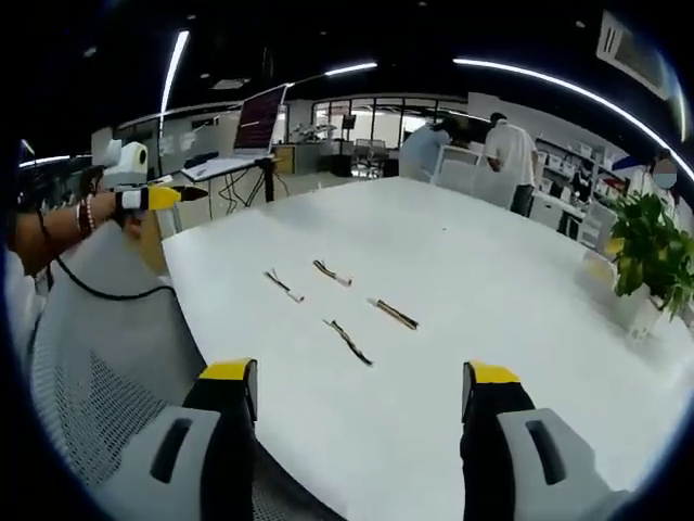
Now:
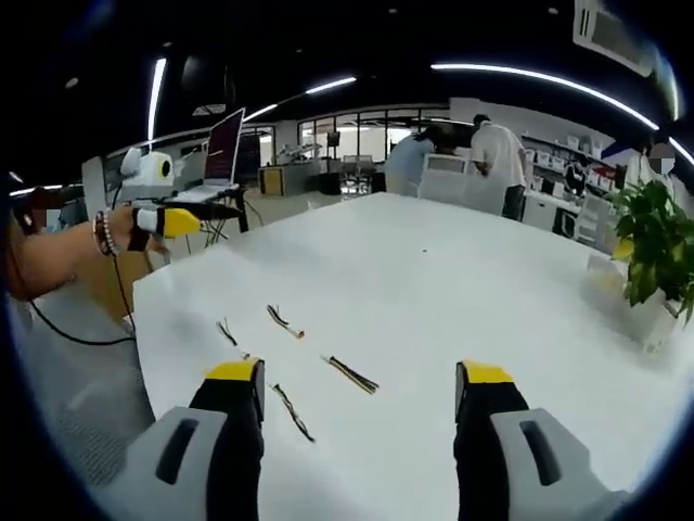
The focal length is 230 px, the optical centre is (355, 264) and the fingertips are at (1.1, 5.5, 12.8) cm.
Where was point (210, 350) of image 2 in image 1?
[261, 295]
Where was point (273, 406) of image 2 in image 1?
[330, 339]
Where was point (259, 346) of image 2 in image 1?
[310, 291]
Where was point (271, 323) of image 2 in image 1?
[319, 274]
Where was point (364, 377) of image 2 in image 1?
[407, 316]
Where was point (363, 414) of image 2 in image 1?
[408, 345]
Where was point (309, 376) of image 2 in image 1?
[360, 313]
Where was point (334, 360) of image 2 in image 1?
[381, 303]
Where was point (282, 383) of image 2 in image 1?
[338, 319]
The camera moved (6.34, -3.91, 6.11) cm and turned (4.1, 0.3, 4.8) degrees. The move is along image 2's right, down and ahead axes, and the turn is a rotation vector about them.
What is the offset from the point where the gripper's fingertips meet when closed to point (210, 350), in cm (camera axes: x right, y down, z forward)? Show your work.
In image 1: (261, 295)
Lens distortion: too large to triangulate
Depth by eye ≈ 25.6 cm
Right of the camera ≈ -19.9 cm
Down from the camera ≈ 11.9 cm
Offset = (right, down, depth) - fingertips = (-19.9, 11.9, 25.6) - (1.1, 5.5, 12.8) = (-21.0, 6.4, 12.8) cm
Between the fingers? no
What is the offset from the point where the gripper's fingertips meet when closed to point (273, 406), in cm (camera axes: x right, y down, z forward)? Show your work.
In image 1: (330, 339)
Lens distortion: too large to triangulate
Depth by eye ≈ 19.6 cm
Right of the camera ≈ -8.5 cm
Down from the camera ≈ 14.9 cm
Offset = (right, down, depth) - fingertips = (-8.5, 14.9, 19.6) - (1.1, 5.5, 12.8) = (-9.6, 9.4, 6.8) cm
Between the fingers? no
